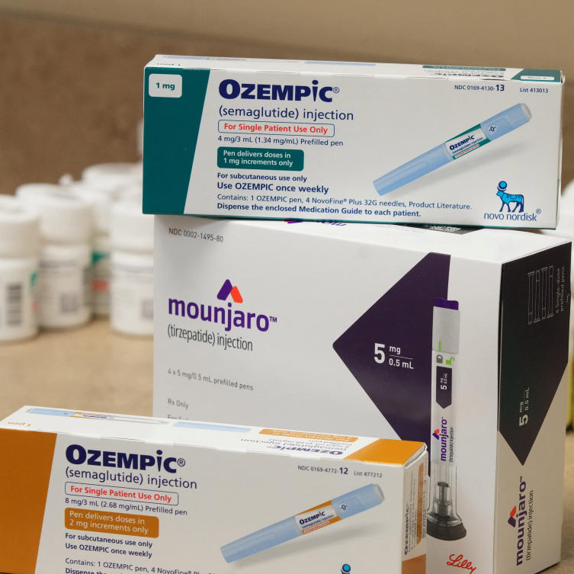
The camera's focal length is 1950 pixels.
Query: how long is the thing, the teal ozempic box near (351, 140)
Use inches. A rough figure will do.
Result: It comes to about 7 in.
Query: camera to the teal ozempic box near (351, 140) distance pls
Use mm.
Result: I'd say 808 mm.
